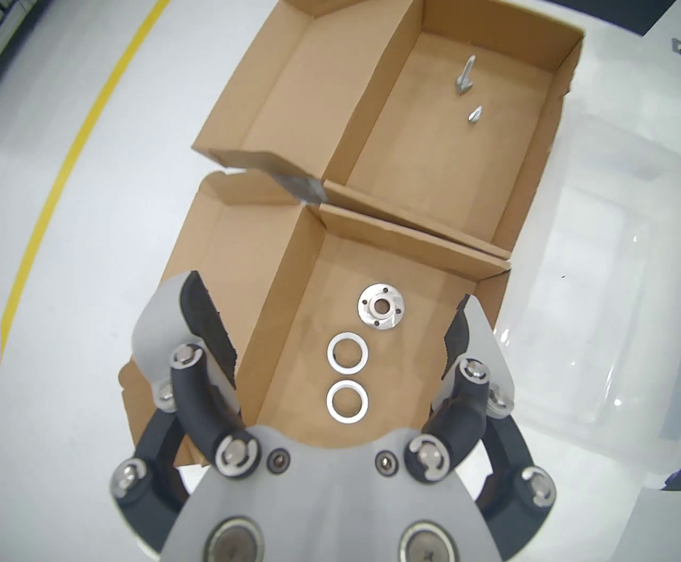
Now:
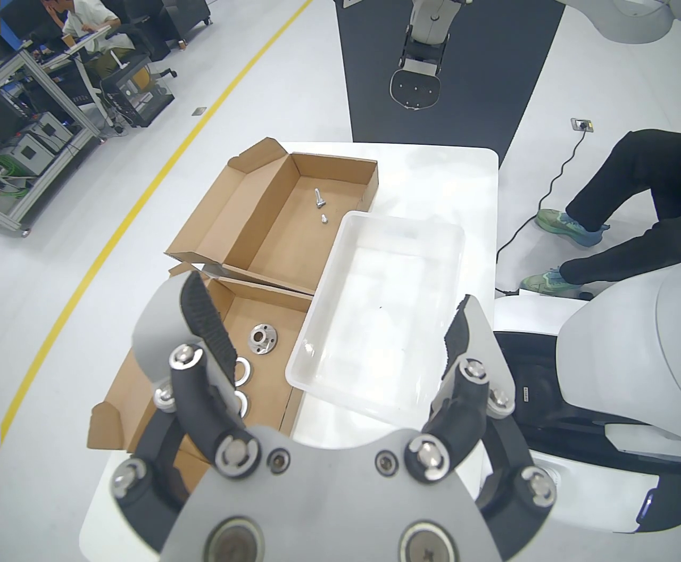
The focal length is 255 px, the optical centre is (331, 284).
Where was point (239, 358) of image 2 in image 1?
[347, 335]
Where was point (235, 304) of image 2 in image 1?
[328, 246]
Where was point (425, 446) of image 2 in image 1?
on the gripper
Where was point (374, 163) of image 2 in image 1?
[580, 33]
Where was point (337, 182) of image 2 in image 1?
[489, 52]
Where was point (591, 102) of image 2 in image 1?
out of view
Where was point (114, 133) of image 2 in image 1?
out of view
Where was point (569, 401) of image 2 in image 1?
out of view
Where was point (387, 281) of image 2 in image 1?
[572, 235]
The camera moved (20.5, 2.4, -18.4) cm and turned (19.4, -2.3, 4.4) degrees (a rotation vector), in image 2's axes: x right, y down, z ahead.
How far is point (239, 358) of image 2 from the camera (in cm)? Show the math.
Match in image 1: (347, 335)
Lens distortion: small
Without the rotation = (347, 335) rotated by (-19.4, 2.3, -4.4) degrees = (368, 434)
Disparity in x = 368 - 239 = 129 px
Pixels from centre = 368 - 331 = 37 px
Depth = (focal length · move right - pixels from centre · move ahead) / disparity = (255 · 20.5 - 37 · (-18.4)) / 129 = (5227.5 - (-680.8)) / 129 = 5908.3 / 129 = 45.8 cm
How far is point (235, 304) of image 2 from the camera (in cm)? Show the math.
Match in image 1: (328, 246)
Lens distortion: small
Without the rotation = (328, 246) rotated by (-19.4, 2.3, -4.4) degrees = (339, 333)
Disparity in x = 339 - 235 = 104 px
Pixels from centre = 339 - 331 = 8 px
Depth = (focal length · move right - pixels from centre · move ahead) / disparity = (255 · 20.5 - 8 · (-18.4)) / 104 = (5227.5 - (-147.2)) / 104 = 5374.7 / 104 = 51.7 cm
